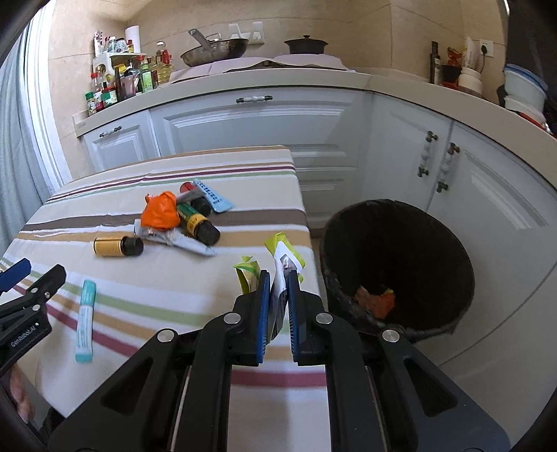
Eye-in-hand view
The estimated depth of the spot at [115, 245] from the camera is 189 millimeters.
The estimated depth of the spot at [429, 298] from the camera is 327 millimeters.
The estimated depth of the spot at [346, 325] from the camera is 72 millimeters.
